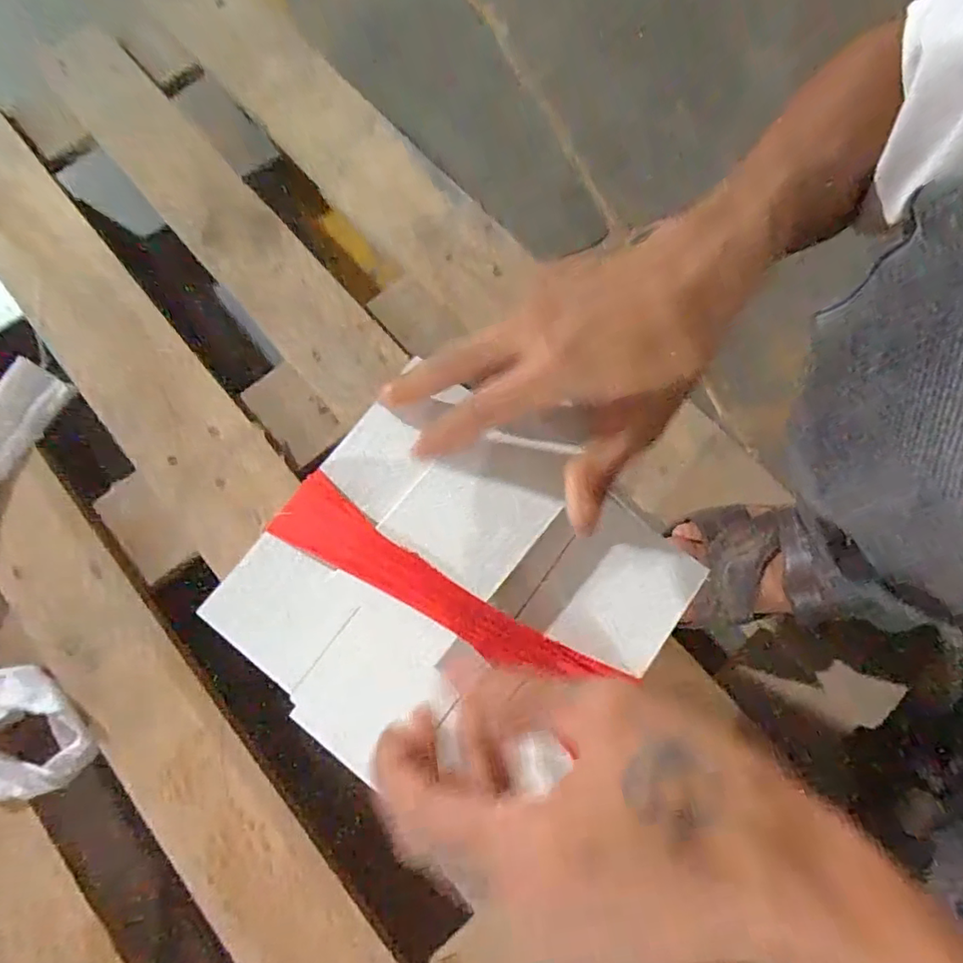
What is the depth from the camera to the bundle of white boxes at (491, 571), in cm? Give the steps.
Edges: (276, 683), (573, 421)
Actual size across the view ≈ 19.3 cm
Apparent size = √((573 − 276)² + (683 − 421)²) = 396 px
Focal length ≈ 570 px
Distance from the camera = focal length × actual size / apparent size = 570 × 19.3 / 396 = 27.8 cm
